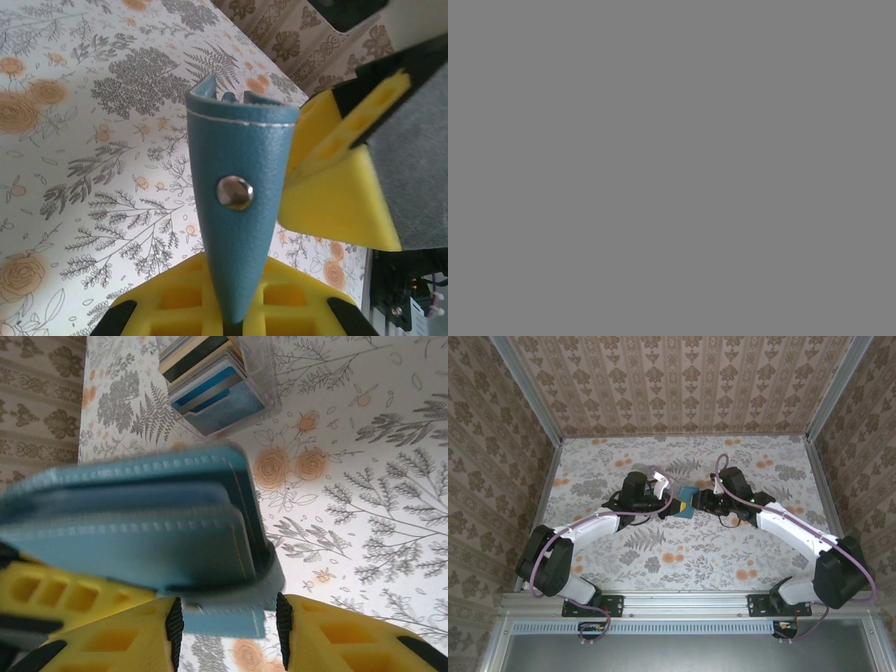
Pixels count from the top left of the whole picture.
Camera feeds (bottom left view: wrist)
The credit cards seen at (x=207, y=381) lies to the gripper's left.
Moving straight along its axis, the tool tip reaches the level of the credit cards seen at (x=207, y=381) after 0.21 meters.
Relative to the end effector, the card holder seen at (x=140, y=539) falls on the left.
